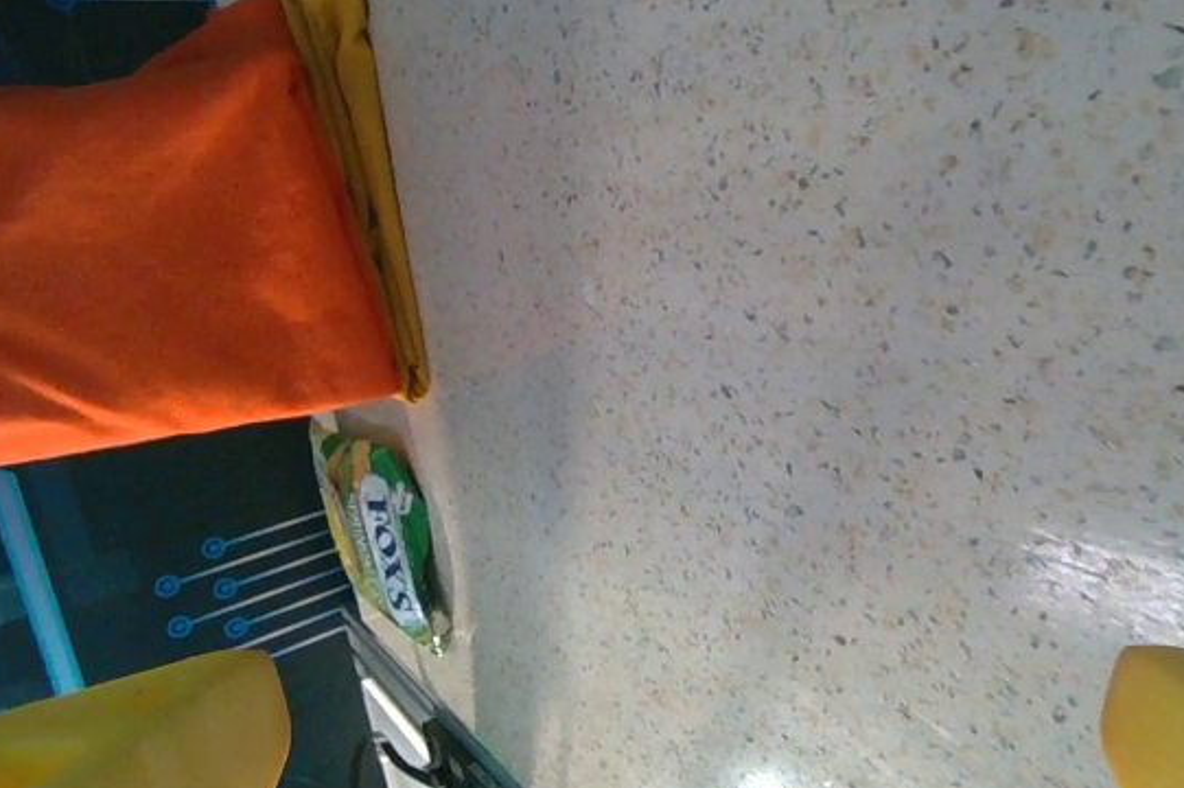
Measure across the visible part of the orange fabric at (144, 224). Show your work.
Physical size ≈ 16.1 cm
Edges: (112, 81), (191, 432)
Size in pixels = √((191 − 112)² + (432 − 81)²) = 360 px
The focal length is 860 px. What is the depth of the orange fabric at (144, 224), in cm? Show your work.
Depth = focal length × physical size ÷ size in pixels = 860 × 16.1 ÷ 360 = 38.5 cm
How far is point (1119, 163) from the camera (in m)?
0.14
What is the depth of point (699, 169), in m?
0.23
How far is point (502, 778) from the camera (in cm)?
51.2
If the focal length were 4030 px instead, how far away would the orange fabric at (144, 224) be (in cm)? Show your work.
Depth = focal length × physical size ÷ size in pixels = 4030 × 16.1 ÷ 360 = 180.2 cm
